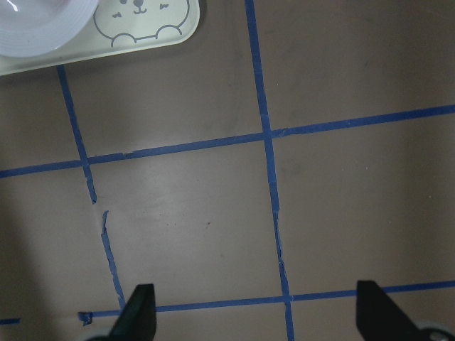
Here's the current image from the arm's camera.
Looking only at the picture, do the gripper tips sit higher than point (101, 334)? yes
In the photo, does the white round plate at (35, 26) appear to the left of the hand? yes
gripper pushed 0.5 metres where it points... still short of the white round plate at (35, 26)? no
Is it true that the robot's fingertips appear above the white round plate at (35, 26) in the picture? no
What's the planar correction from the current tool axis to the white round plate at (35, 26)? left by 0.243 metres / up by 0.203 metres
